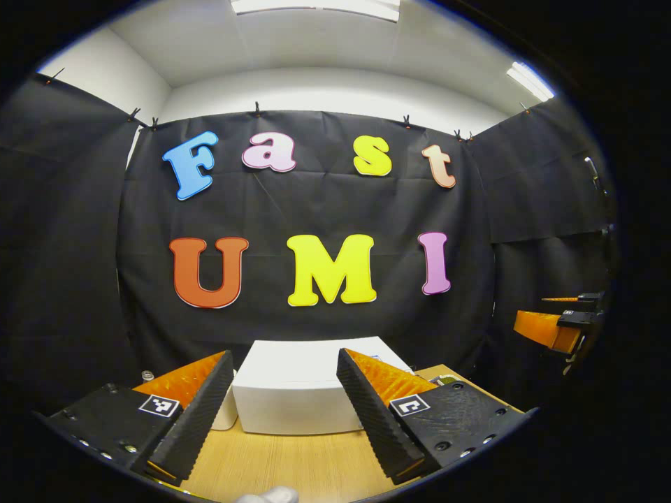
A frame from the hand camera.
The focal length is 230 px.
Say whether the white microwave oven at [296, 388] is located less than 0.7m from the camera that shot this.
Yes.
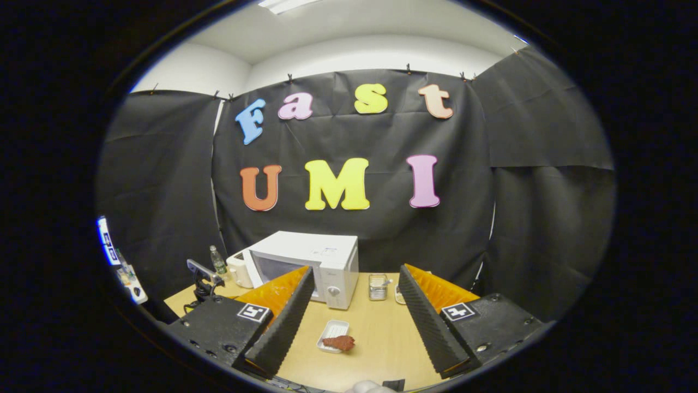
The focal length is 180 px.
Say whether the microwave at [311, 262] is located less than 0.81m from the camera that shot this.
Yes.
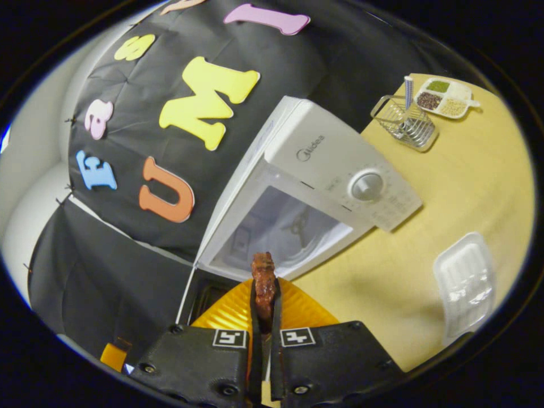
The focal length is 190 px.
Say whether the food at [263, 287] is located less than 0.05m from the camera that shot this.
No.
